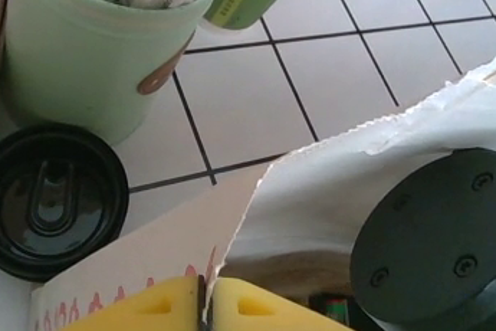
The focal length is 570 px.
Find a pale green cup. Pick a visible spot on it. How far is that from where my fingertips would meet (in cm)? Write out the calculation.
Where the fingertips would meet: at (205, 308), depth ≈ 9.4 cm
Pale green cup: at (89, 61), depth ≈ 29.3 cm
Forward = object depth − fingertip depth = 29.3 − 9.4 = 19.9 cm
Right of the fingertips ≈ -5.7 cm
Down from the fingertips ≈ -5.5 cm
Straight-line distance = √(forward² + right² + down²) = √(19.9² + (-5.7)² + (-5.5)²) = 21.4 cm
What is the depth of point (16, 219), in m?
0.33
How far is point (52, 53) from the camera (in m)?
0.30
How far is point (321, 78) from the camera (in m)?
0.49
